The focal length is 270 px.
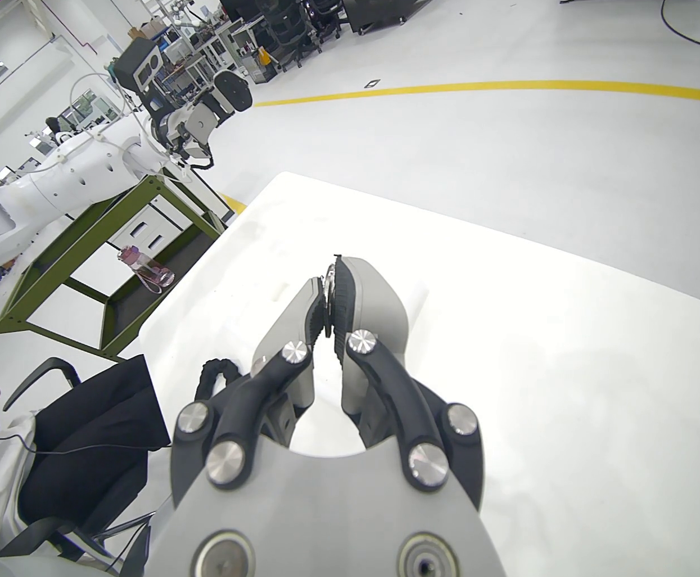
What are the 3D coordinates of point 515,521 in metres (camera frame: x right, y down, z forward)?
(0.155, 0.218, 0.244)

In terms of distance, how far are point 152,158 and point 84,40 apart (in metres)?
6.666

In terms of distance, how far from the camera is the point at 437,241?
42.1cm

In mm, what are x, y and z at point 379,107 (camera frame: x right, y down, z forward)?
(209, -1324, 1872)

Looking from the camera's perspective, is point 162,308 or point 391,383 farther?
point 162,308

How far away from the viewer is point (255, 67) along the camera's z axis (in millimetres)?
3297

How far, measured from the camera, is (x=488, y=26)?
1.933 metres

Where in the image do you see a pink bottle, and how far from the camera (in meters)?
(148,270), 1.022 meters

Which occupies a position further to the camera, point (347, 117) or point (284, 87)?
point (284, 87)

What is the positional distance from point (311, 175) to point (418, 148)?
0.709 m

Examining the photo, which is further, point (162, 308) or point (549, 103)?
point (549, 103)

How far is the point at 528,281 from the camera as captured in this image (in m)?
0.339

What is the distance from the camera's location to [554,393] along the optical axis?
0.910 ft

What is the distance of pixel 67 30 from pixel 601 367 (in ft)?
24.418

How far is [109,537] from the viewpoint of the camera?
2.315 ft

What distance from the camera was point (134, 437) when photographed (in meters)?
0.610

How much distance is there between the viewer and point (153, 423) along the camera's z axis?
0.633 m

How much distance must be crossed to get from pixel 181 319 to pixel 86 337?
212.8cm
